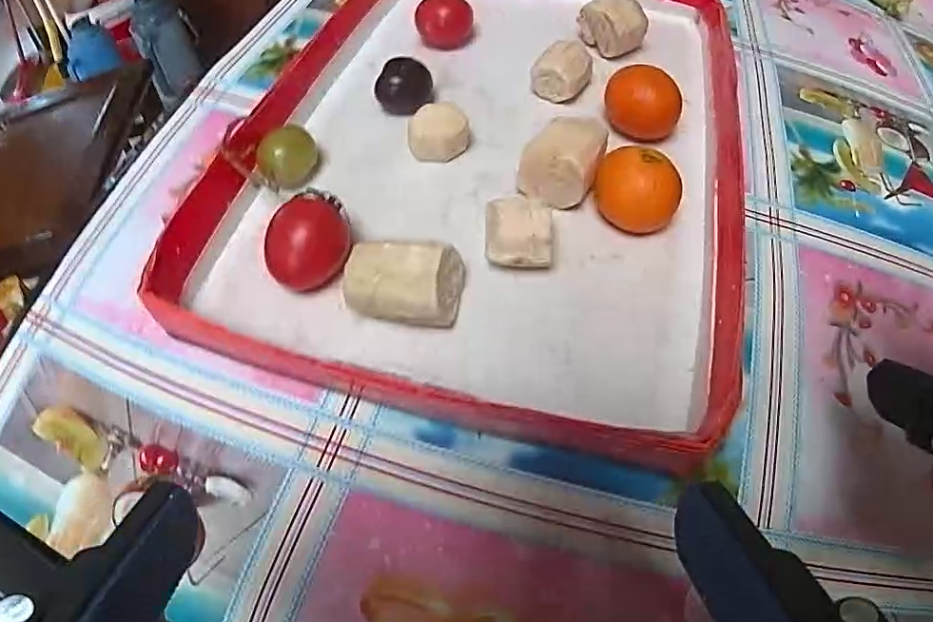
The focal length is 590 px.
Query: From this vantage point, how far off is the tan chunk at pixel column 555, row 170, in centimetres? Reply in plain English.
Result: The distance between the lens and the tan chunk at pixel column 555, row 170 is 20.9 centimetres.
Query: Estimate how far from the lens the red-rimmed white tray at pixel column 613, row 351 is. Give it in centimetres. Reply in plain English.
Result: The red-rimmed white tray at pixel column 613, row 351 lies at roughly 19.2 centimetres from the camera.
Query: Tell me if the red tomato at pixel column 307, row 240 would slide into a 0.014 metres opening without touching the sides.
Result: no
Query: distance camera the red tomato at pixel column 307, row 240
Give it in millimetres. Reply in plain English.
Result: The camera is separated from the red tomato at pixel column 307, row 240 by 197 millimetres.
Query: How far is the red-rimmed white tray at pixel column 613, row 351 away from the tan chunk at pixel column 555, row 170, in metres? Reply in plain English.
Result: The segment joining the red-rimmed white tray at pixel column 613, row 351 and the tan chunk at pixel column 555, row 170 has a length of 0.070 metres.
